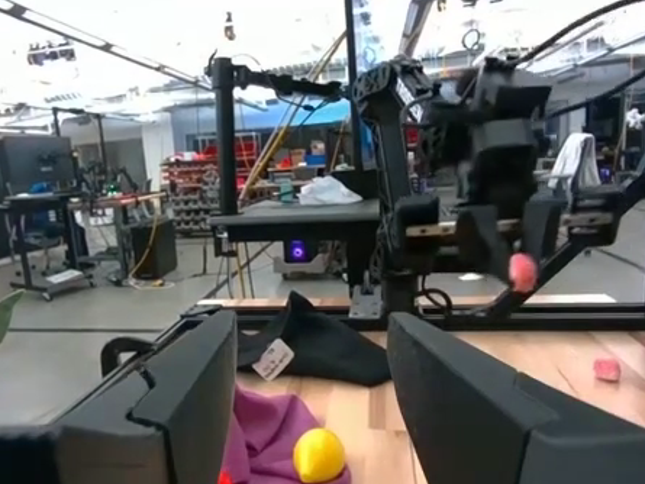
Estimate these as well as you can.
(1) Looking at this photo, what's the depth of the surface at x=89, y=335, in centimeters?
Solution: Close to 309.1 cm.
(2) distance from camera to the surface at x=644, y=415, in centimeters?
Solution: 50.9 cm.
(3) Compare the depth of the surface at x=400, y=177 and the surface at x=258, y=400. Which is farther?
Solution: That would be the surface at x=400, y=177.
(4) Range to the surface at x=42, y=123, in centimeters?
Solution: It's about 487.0 cm away.
(5) depth of the surface at x=538, y=329
Measure in centimeters.
Solution: Looks like 73.9 cm.
(6) Quick one: depth of the surface at x=223, y=118, in centimeters?
Solution: Roughly 115.5 cm.
(7) Q: distance between the surface at x=223, y=118 and the surface at x=42, y=123, in centimeters?
Solution: Around 478.3 cm.
